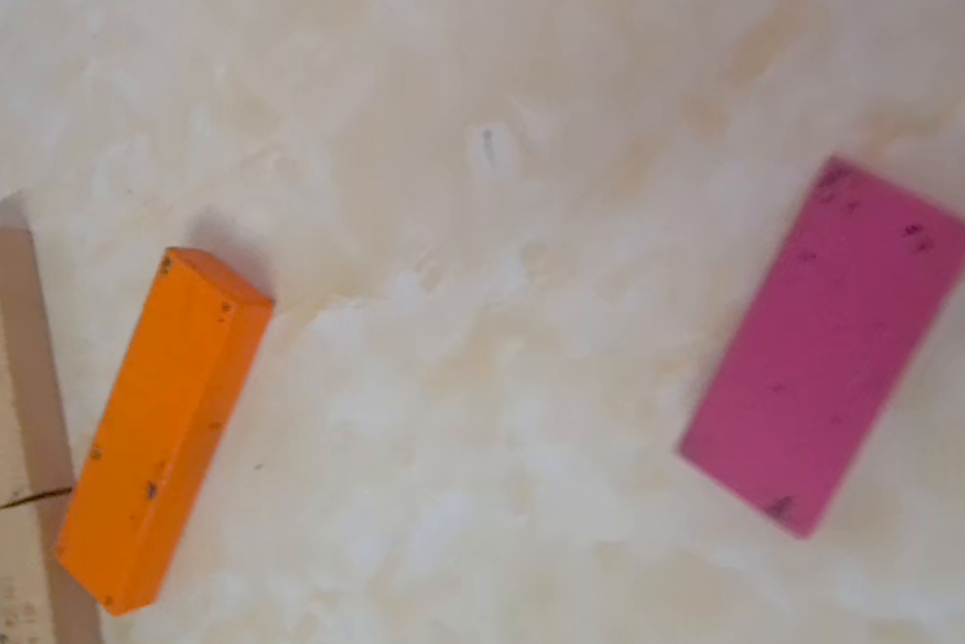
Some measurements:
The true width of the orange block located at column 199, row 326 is 1.2 inches.
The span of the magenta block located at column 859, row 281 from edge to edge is 1.1 inches.
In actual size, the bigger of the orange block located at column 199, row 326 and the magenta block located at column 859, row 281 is the orange block.
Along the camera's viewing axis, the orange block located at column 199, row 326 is 9.0 inches out.
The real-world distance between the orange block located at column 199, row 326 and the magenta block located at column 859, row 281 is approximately 6.2 inches.
